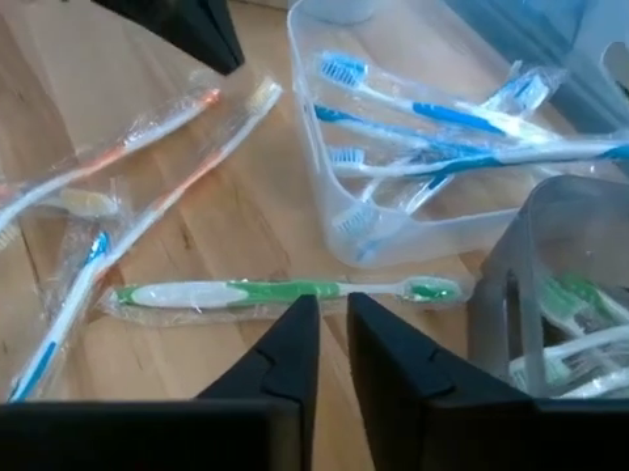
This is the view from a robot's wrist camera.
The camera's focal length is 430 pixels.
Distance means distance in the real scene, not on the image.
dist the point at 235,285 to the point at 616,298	194 millimetres
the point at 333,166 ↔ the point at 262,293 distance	88 millimetres
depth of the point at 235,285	230 millimetres
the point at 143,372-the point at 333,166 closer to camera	the point at 143,372
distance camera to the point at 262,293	231 millimetres
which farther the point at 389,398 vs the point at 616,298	the point at 616,298
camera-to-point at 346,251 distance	244 millimetres
